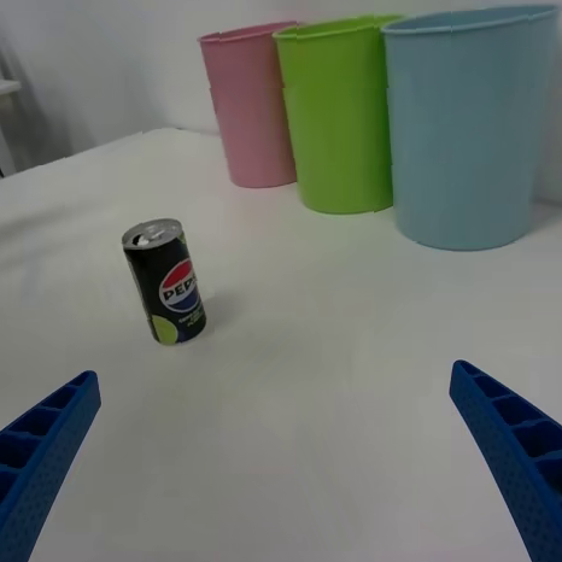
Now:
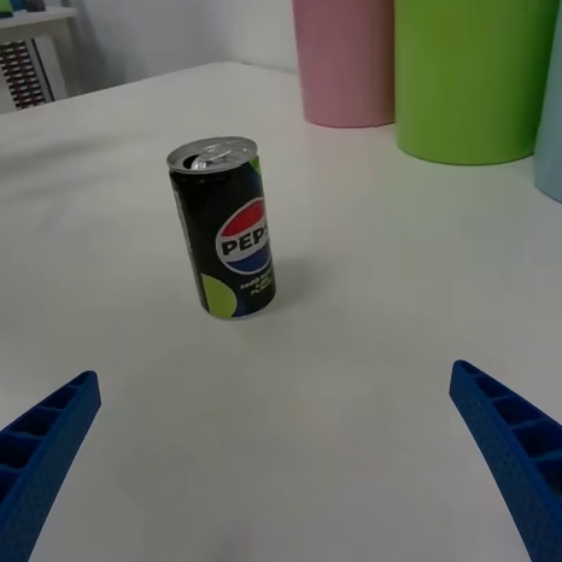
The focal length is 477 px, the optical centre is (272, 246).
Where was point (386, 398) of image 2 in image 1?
[277, 383]
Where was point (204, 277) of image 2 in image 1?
[153, 317]
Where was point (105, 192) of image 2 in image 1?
[69, 257]
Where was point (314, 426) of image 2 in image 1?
[231, 404]
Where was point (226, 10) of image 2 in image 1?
[160, 86]
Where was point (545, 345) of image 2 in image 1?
[381, 339]
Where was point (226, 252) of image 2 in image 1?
[166, 298]
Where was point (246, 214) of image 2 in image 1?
[178, 270]
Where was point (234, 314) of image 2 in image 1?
[177, 341]
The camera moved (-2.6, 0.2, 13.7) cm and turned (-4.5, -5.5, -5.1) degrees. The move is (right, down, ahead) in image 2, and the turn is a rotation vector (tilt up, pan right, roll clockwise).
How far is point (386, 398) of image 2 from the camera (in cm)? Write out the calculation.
In image 1: (277, 383)
Lens distortion: small
Corrected for the turn = (277, 383) rotated by (4.5, 5.5, 5.1) degrees = (312, 346)
Disparity in x = 312 − 386 = -74 px
Pixels from centre = 312 − 272 = 40 px
Depth = (focal length × move right − pixels from centre × move ahead) ÷ disparity = (477 × (-2.6) − 40 × 13.7) ÷ (-74) = (-1240.2 − 548) ÷ (-74) = -1788.2 ÷ (-74) = 24.2 cm
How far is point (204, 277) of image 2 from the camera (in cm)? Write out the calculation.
In image 1: (153, 317)
Lens distortion: small
Corrected for the turn = (153, 317) rotated by (4.5, 5.5, 5.1) degrees = (197, 270)
Disparity in x = 197 − 204 = -7 px, too small to triangulate
Depth ≈ 29.0 cm
